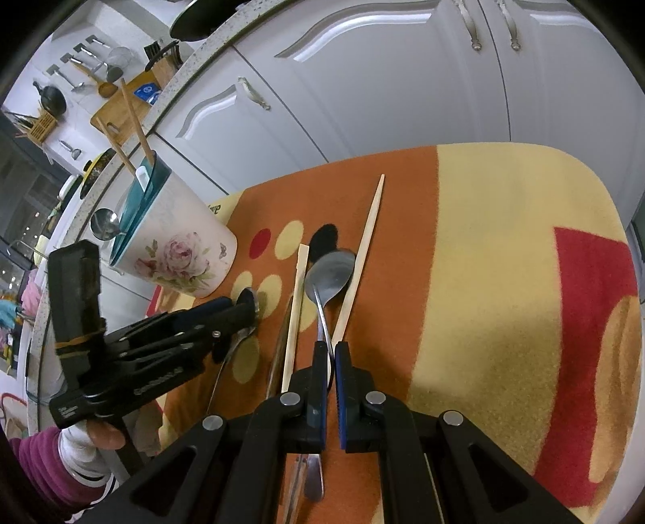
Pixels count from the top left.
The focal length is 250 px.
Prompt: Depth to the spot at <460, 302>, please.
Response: Along the camera's viewing axis, the spot at <460, 302> is 12.5 centimeters out.

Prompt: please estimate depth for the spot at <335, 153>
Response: The distance between the lens and the spot at <335, 153> is 55.1 centimeters.

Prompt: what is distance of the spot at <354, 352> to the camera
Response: The spot at <354, 352> sits 14.6 centimeters from the camera.

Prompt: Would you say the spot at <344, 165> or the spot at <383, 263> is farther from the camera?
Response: When the spot at <344, 165> and the spot at <383, 263> are compared by camera distance, the farther is the spot at <344, 165>.

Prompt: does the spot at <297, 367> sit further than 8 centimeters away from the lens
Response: yes

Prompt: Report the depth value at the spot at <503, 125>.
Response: Looking through the camera, the spot at <503, 125> is about 30.8 centimeters away.

